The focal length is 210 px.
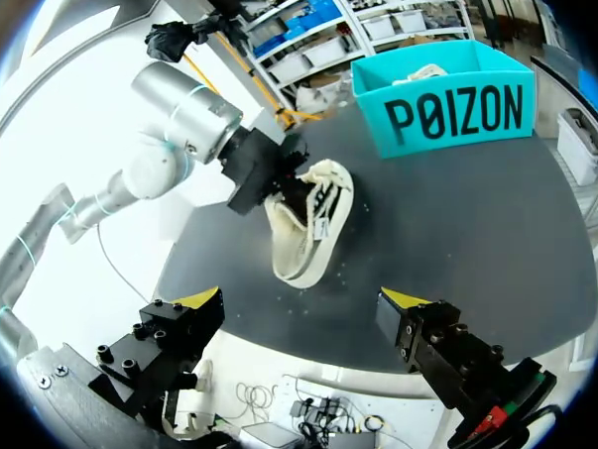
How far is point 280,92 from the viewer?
218.4cm

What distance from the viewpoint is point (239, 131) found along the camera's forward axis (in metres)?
0.264

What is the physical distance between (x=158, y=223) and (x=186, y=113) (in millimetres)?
1416

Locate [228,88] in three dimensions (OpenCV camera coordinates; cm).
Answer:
(-80.0, -152.3, 190.9)

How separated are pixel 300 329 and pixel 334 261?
4.95 inches

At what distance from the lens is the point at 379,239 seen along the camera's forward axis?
1.043 ft

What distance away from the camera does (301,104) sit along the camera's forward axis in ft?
7.891

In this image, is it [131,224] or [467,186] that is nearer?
[467,186]

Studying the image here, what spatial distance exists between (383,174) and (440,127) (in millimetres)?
157

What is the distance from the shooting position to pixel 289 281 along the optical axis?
32.1cm

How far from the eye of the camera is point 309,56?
164.5cm

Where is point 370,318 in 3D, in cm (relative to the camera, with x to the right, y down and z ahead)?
(9.8, 13.1, 25.9)

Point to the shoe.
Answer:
(306, 232)

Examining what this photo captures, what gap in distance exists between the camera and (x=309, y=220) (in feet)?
1.061

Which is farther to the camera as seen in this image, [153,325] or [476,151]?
[476,151]

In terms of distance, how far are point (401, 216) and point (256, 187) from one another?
23.2 cm

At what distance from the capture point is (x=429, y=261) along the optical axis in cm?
25.3

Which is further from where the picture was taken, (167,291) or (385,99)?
(167,291)
